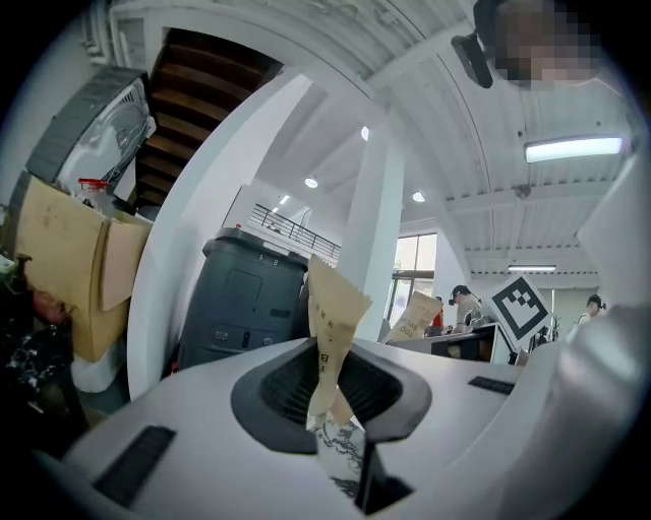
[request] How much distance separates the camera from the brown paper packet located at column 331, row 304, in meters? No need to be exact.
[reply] 0.09 meters
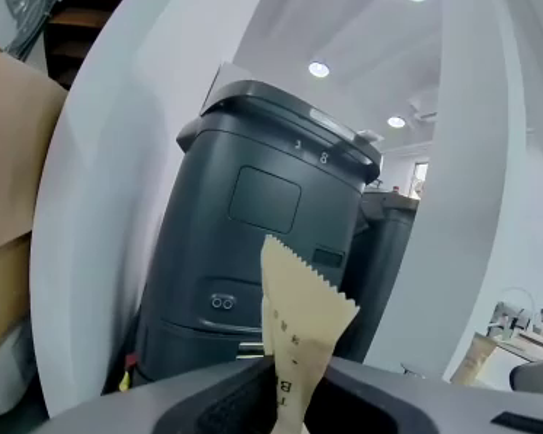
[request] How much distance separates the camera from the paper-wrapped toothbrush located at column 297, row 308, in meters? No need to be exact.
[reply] 0.09 meters
